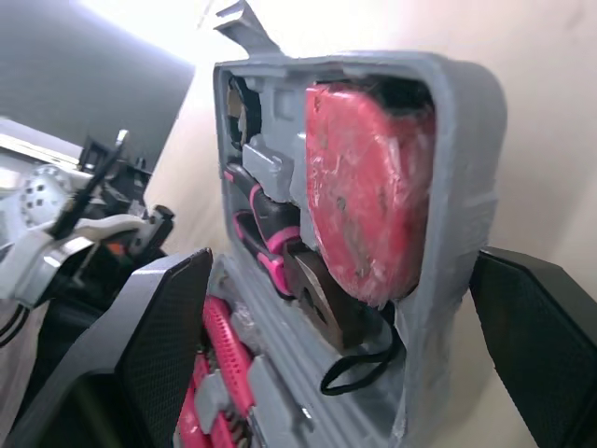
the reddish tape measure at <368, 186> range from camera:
83 millimetres
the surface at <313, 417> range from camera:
149 millimetres
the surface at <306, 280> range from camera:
139 millimetres
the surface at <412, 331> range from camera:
87 millimetres
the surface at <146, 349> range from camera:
62 millimetres
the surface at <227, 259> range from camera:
254 millimetres
